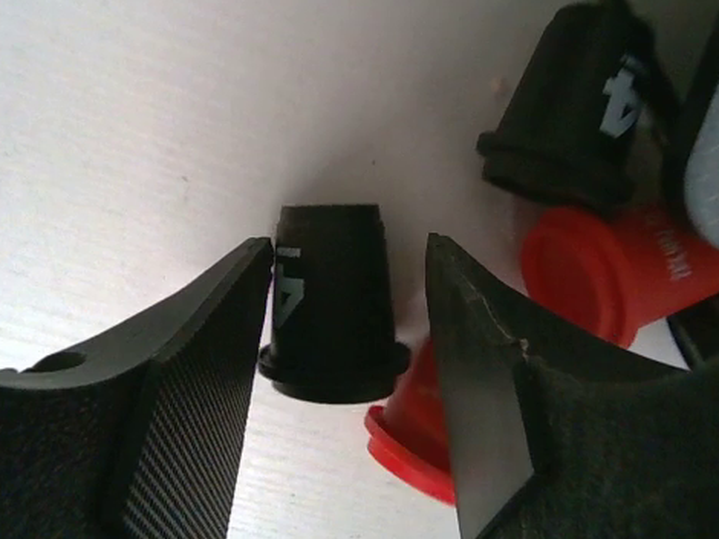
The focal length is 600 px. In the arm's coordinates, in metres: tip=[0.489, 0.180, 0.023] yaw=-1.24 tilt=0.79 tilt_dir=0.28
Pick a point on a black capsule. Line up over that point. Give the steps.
Black capsule: pixel (331, 308)
Spot straight below the gripper: (325, 254)
Gap right in the picture ≈ 0.001 m
Gap up in the picture ≈ -0.009 m
Picture right, in the arm's axes = (cos(yaw), sin(yaw)) = (cos(-1.24), sin(-1.24)) = (0.325, -0.946)
Picture up, in the arm's axes = (-sin(yaw), cos(yaw)) = (0.946, 0.325)
Move = gap right × picture right + gap up × picture up = 0.001 × (0.325, -0.946) + (-0.009) × (0.946, 0.325) = (-0.008, -0.004) m
New position = tip + move = (0.489, 0.180) + (-0.008, -0.004) = (0.481, 0.176) m
Distance to move = √((-0.008)² + (-0.004)²) = 0.009 m
Lined up before moving (within 0.02 m)? 0.009 < 0.02, so yes
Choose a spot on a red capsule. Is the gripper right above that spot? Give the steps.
Red capsule: pixel (620, 267)
Spot straight below the gripper: (325, 254)
Gap right in the picture ≈ 0.064 m
Gap up in the picture ≈ 0.000 m
Picture right, in the arm's axes = (cos(yaw), sin(yaw)) = (cos(-1.24), sin(-1.24)) = (0.325, -0.946)
Picture up, in the arm's axes = (-sin(yaw), cos(yaw)) = (0.946, 0.325)
Move = gap right × picture right + gap up × picture up = 0.064 × (0.325, -0.946) + 0.000 × (0.946, 0.325) = (0.021, -0.061) m
New position = tip + move = (0.489, 0.180) + (0.021, -0.061) = (0.510, 0.119) m
Distance to move = √(0.021² + (-0.061)²) = 0.065 m
Lined up (within 0.02 m)? 0.065 ≥ 0.02, so no
